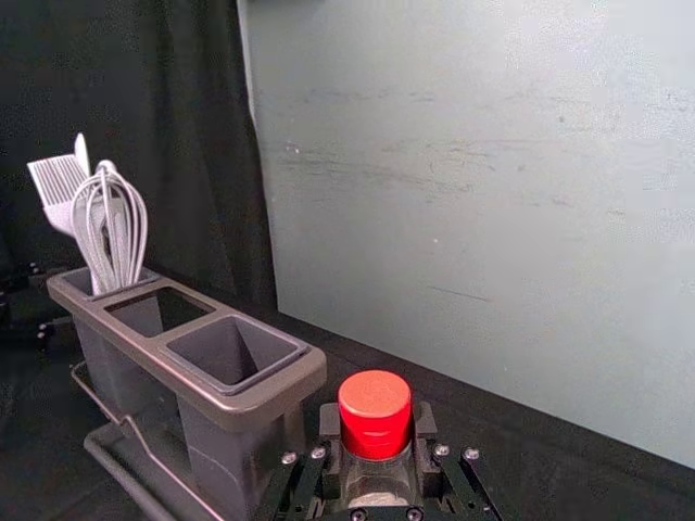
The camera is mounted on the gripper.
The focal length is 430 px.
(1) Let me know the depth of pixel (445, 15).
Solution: 63.0 centimetres
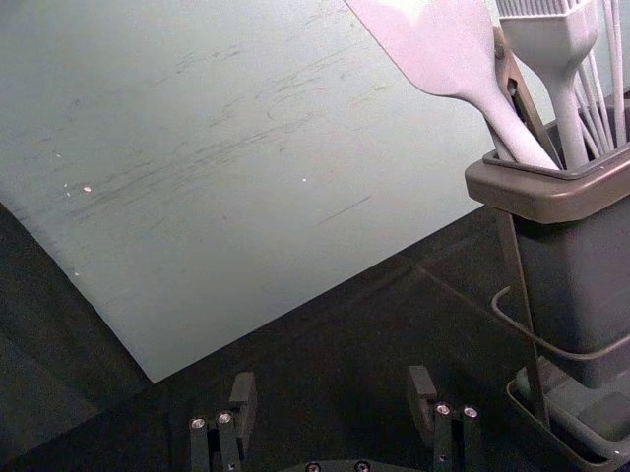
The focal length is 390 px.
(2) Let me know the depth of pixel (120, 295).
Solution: 66.3 centimetres
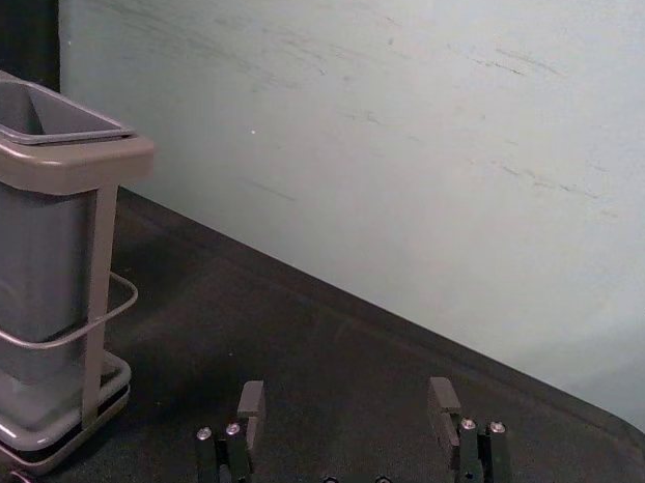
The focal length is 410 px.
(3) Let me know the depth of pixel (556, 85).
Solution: 56.2 centimetres
